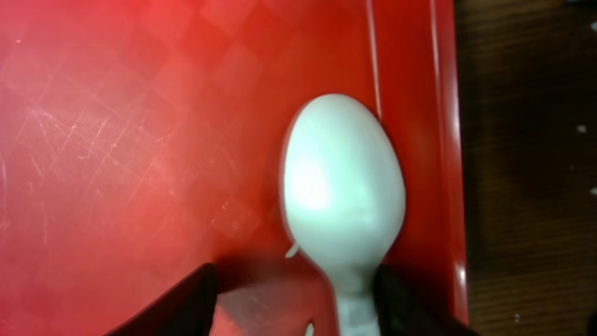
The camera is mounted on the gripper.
Input: Give me the side offset to the red tray located at (156, 88), measured from the fingertips.
Output: Roughly 0.04 m left for the red tray located at (156, 88).
Input: vertical offset, wrist-cam image, gripper line to the red tray located at (156, 88)
Output: It's 0.06 m up.
Input: How far should I advance the hand so its fingertips are level with the red tray located at (156, 88)?
Output: Still 0.02 m.
